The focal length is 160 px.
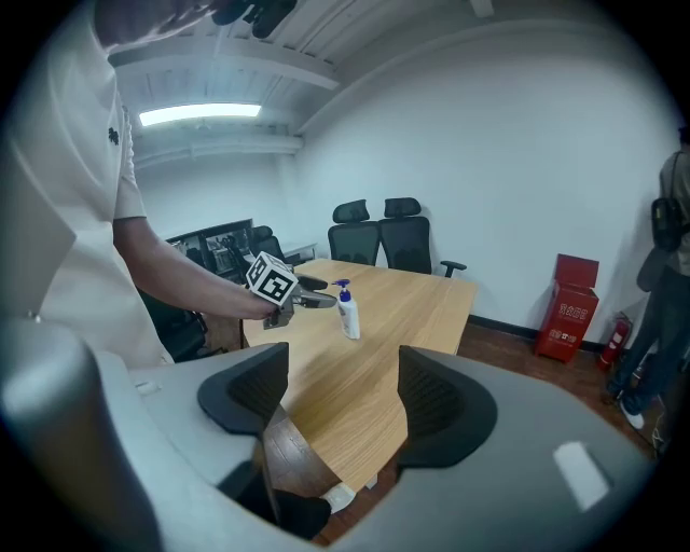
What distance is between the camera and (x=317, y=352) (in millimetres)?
372

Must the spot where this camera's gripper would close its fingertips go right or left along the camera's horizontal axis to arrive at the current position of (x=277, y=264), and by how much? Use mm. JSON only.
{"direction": "left", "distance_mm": 134}

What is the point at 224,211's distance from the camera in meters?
1.838

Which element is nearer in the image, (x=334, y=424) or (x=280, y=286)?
(x=334, y=424)

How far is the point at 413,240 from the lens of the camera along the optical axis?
1.187 m

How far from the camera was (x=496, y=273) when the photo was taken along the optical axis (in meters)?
0.933

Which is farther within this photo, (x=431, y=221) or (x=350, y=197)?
(x=350, y=197)

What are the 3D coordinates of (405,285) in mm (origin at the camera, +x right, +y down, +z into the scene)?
(250, 45, 657)

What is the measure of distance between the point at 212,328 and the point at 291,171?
2.364m

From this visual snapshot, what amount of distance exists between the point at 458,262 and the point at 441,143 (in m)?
0.885

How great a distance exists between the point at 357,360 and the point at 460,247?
1177mm

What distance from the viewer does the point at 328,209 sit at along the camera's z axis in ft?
6.300

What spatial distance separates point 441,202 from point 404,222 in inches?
12.63

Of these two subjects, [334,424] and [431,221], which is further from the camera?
[431,221]

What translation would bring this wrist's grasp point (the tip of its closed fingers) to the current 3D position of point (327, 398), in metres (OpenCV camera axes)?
(-0.028, 0.178, 0.154)

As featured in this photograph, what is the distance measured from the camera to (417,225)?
117.8 cm

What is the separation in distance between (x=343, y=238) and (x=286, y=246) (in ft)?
4.054

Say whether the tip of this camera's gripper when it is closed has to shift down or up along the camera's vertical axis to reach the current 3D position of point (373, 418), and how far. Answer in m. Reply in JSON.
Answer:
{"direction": "down", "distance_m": 0.187}

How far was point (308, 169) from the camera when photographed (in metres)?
1.918

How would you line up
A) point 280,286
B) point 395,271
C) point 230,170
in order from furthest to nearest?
point 230,170, point 395,271, point 280,286

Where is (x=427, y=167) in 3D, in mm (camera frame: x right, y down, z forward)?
(609, -797, 1021)

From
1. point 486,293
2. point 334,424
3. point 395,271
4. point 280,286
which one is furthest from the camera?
point 486,293

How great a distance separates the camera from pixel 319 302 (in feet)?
1.191

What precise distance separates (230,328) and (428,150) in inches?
98.57

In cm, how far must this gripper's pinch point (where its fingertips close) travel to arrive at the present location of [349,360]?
27.5

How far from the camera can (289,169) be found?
210.4cm

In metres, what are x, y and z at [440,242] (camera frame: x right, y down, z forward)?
(0.741, -0.253, 1.168)
